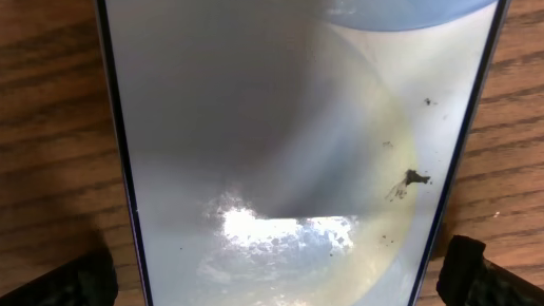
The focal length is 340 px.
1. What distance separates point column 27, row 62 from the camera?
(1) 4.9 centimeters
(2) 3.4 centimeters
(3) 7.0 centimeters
3
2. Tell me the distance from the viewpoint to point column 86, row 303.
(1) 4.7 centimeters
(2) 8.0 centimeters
2
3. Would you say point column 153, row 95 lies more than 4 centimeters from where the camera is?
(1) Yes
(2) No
1
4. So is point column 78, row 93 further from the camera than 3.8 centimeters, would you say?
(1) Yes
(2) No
1
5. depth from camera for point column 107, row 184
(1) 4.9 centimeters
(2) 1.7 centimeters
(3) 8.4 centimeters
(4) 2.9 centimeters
3
